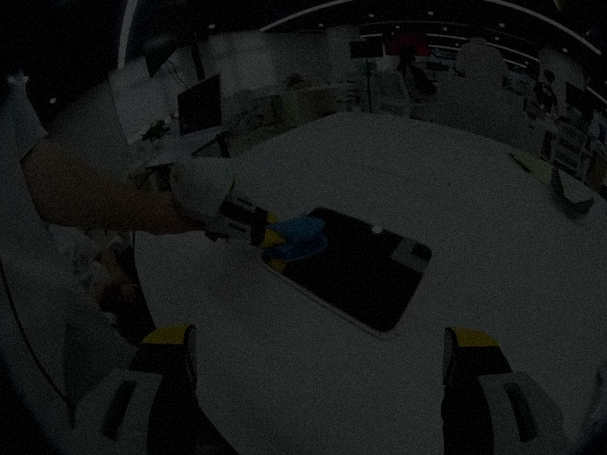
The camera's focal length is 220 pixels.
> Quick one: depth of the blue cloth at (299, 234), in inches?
12.9
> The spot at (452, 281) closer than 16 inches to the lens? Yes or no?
yes
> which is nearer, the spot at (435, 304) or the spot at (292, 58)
spot at (435, 304)
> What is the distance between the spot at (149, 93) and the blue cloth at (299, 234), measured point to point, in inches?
190.7
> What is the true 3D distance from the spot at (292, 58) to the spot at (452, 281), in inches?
241.1
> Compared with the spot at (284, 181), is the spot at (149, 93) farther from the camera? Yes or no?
yes
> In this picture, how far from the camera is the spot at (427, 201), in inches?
15.1
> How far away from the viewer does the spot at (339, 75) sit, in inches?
190.5
